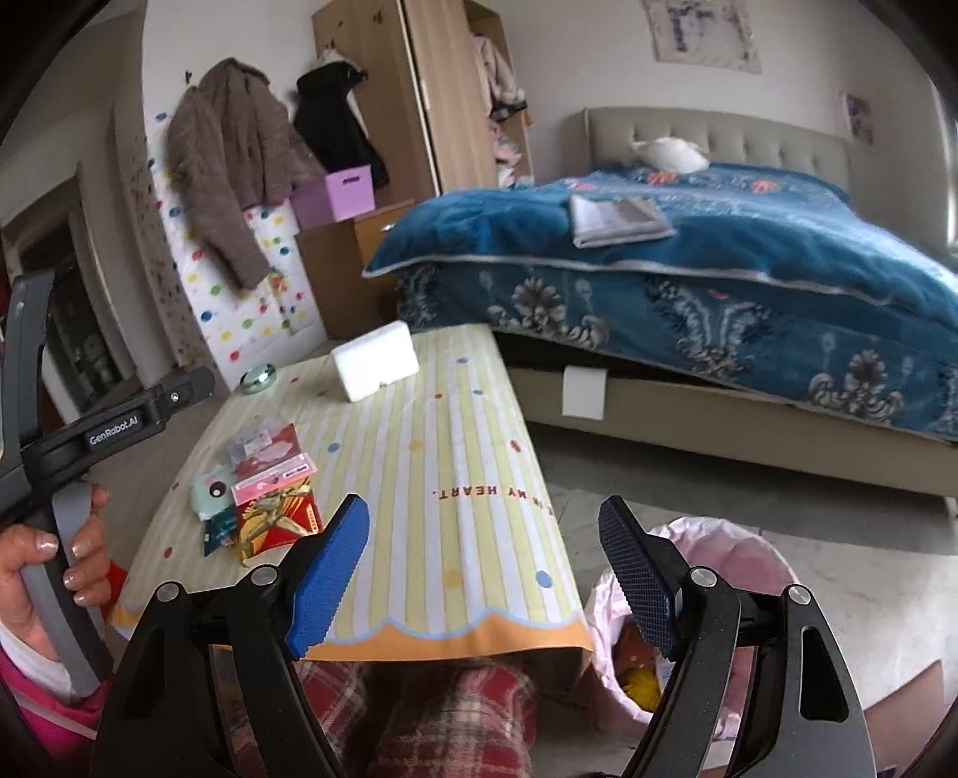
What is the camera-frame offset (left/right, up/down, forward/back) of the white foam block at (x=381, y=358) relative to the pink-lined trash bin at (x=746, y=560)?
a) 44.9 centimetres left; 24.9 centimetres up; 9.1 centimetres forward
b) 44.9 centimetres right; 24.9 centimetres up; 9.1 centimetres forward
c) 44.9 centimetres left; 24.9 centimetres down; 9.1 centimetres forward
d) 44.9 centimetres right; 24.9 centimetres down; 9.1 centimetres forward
a

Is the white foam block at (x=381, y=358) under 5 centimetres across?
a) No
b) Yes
a

